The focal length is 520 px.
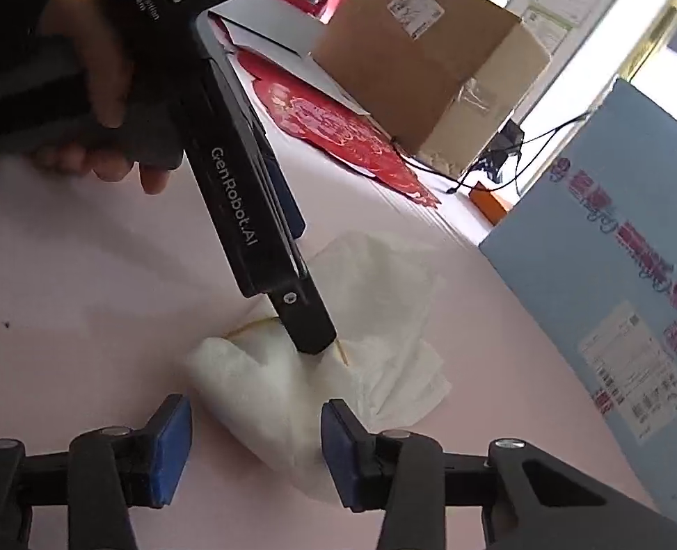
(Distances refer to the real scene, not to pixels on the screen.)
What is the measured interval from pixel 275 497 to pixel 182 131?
0.445 feet

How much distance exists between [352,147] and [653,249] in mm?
350

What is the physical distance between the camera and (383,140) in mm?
727

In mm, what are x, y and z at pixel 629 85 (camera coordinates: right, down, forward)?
(341, -214, 502)

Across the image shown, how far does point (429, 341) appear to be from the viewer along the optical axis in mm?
354

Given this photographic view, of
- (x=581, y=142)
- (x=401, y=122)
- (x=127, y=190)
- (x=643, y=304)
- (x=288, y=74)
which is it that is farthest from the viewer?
(x=401, y=122)

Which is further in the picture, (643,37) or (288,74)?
(643,37)

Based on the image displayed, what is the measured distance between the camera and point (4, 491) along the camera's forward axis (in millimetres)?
61

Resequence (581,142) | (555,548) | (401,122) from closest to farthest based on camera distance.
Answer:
(555,548), (581,142), (401,122)

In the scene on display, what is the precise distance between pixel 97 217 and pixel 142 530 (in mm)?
156

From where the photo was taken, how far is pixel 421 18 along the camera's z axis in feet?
2.630

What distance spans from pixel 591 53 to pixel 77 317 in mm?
2305

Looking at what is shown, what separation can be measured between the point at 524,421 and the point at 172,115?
1.046 feet

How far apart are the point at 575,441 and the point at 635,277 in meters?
0.191

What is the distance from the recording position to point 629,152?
497 millimetres

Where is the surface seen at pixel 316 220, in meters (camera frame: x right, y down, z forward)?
(-0.016, -0.041, 0.385)

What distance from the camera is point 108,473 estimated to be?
7.2 centimetres

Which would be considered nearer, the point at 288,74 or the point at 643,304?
the point at 643,304

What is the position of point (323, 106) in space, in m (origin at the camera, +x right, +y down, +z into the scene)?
(-0.015, -0.221, 0.656)

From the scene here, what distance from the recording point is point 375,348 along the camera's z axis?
0.217 m

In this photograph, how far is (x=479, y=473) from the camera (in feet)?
0.286

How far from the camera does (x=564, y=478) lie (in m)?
0.077

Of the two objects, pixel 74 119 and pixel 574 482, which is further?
pixel 74 119
